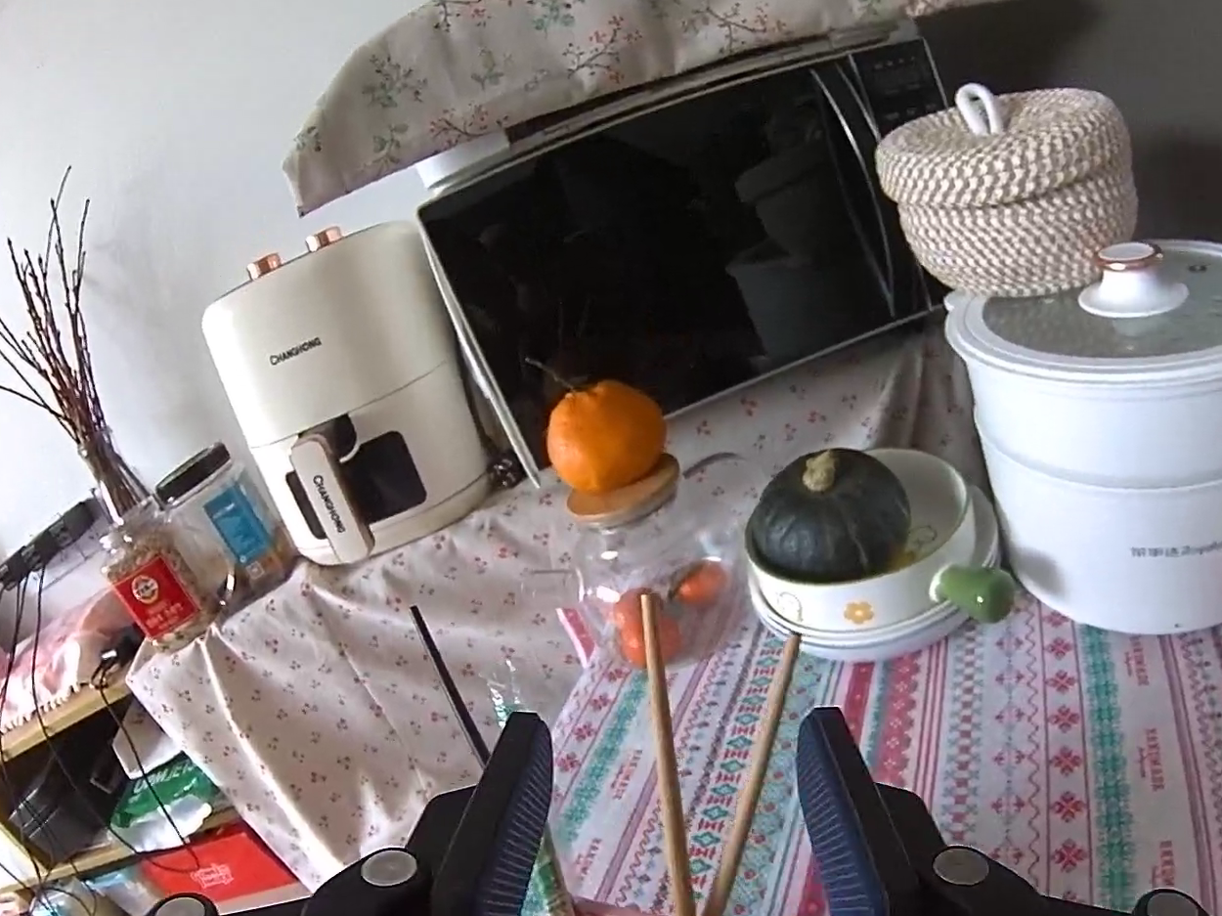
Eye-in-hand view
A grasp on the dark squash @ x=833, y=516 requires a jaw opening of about 104 millimetres.
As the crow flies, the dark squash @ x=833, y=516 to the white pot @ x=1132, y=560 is 181 millimetres.
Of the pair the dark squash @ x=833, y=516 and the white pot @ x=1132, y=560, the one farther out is the dark squash.
